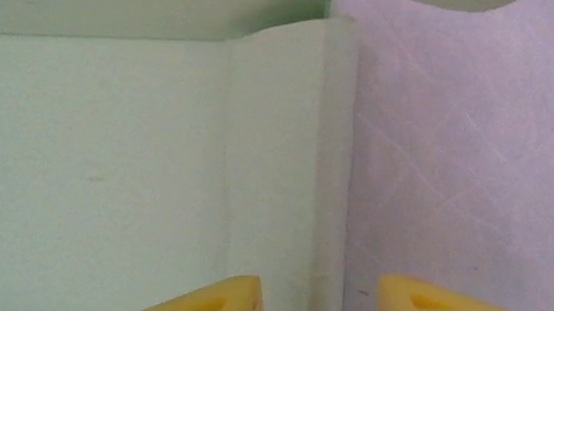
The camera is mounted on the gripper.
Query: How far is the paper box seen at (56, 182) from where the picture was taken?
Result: Estimated at 6.2 in.
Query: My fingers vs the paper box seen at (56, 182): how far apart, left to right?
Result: Roughly 3.0 in to the left for the paper box seen at (56, 182).
